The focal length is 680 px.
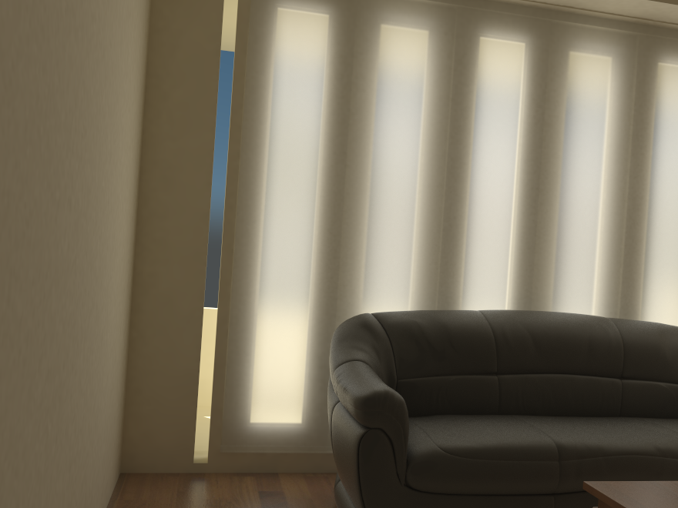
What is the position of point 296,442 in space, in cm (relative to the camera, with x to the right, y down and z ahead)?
(-22, 98, 353)

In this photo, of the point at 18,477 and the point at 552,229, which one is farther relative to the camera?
the point at 552,229

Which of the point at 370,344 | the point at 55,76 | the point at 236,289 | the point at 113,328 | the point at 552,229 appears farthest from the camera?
the point at 552,229

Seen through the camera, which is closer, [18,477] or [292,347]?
[18,477]

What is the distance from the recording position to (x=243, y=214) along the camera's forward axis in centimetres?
347

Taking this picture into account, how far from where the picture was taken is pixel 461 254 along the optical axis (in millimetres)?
3693

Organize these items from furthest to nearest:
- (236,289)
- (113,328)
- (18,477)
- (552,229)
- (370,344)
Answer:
(552,229) > (236,289) > (370,344) > (113,328) > (18,477)

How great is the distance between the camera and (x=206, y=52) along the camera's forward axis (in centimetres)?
345

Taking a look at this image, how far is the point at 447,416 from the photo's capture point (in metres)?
3.07

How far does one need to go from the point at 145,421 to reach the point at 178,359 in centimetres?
34

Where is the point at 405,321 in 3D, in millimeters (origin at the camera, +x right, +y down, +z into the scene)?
(325, 329, 3323)

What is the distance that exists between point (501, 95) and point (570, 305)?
1.23 m

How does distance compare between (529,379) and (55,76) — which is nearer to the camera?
(55,76)

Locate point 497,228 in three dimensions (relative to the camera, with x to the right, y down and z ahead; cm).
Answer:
(87, -14, 373)

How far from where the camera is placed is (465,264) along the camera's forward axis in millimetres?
3698

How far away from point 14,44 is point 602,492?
192 cm

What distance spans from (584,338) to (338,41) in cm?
197

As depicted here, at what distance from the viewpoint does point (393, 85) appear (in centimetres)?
362

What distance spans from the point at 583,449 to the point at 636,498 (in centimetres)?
74

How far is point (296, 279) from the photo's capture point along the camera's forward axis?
353 cm

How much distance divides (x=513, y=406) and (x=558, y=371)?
302mm

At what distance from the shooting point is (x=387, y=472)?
2558 millimetres

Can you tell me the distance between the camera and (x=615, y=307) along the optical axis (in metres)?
3.87
